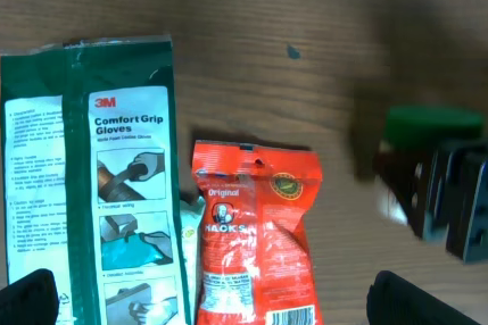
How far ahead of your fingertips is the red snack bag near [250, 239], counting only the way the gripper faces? 16.4 cm
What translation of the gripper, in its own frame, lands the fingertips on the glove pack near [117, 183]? Left by 6.8 cm, down by 6.1 cm, forward by 16.4 cm
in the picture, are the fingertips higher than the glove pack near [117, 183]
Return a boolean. False
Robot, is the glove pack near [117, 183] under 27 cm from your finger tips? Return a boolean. True
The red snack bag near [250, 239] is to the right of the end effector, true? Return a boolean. True
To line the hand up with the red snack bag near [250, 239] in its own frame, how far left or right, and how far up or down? Right by 3.2 cm, down by 11.2 cm
